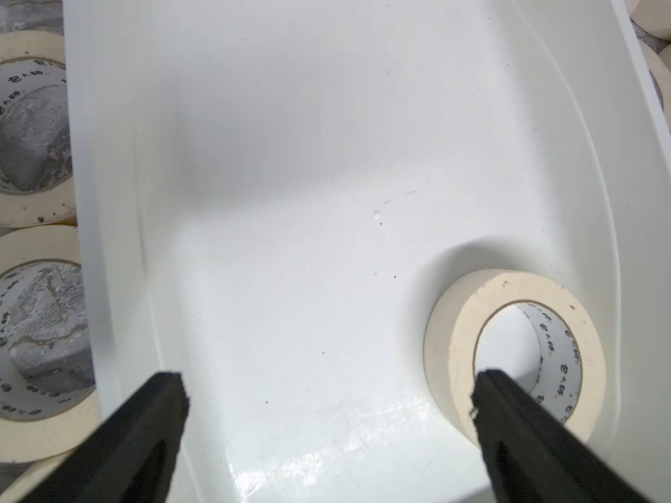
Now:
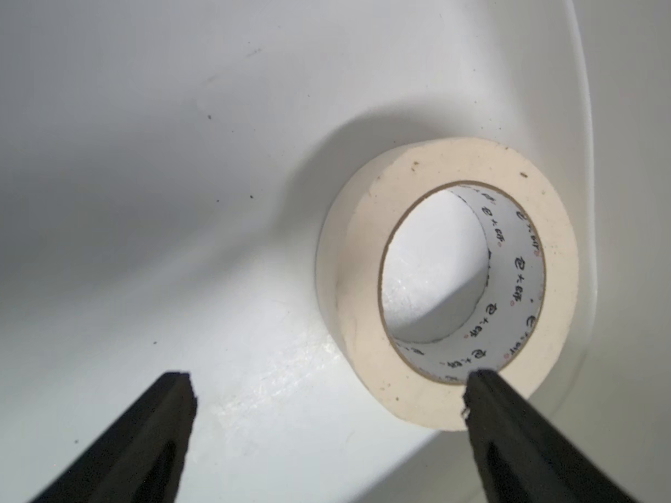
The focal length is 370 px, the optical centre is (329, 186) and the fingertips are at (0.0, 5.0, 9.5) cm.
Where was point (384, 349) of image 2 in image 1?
[469, 400]
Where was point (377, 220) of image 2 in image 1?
[478, 311]
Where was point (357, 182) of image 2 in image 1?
[464, 285]
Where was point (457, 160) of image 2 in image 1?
[530, 287]
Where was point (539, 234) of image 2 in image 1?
[579, 349]
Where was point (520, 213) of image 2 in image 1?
[567, 332]
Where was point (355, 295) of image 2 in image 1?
[460, 353]
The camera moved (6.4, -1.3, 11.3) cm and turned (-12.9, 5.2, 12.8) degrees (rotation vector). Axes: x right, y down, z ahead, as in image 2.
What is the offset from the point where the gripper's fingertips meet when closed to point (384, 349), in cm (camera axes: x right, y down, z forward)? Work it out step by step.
Same point in image 1: (469, 400)
Lens distortion: small, but non-square pixels can throw off triangulation
Depth: about 14.7 cm
Right of the camera: about 2.2 cm
Down from the camera: about 6.1 cm
From the fingertips = (right, down, depth) - fingertips = (2.2, 6.1, 14.7) - (0.0, 5.0, 9.5) = (2.2, 1.1, 5.2) cm
Between the fingers? no
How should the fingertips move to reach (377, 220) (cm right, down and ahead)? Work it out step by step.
Same point in image 1: (478, 311)
Lens distortion: small
With the camera's turn undone = (478, 311) rotated by (12.9, -5.2, -12.8) degrees = (449, 192)
Parallax in x = 449 - 377 = 72 px
Pixels from centre = 449 - 329 = 120 px
Depth = (focal length * move right - pixels from centre * move ahead) / parallax = (370 * 6.4 - 120 * 11.3) / 72 = (2368 - 1356) / 72 = 1012 / 72 = 14.1 cm
Right of the camera = (x - centre x) * depth / focal length = (377 - 329) * 14.1 / 370 = 1.8 cm
Down from the camera = (y - centre y) * depth / focal length = (220 - 186) * 14.1 / 370 = 1.3 cm
From the fingertips = (right, down, depth) - fingertips = (1.8, 1.3, 14.1) - (0.0, 5.0, 9.5) = (1.8, -3.7, 4.6) cm
Between the fingers? no
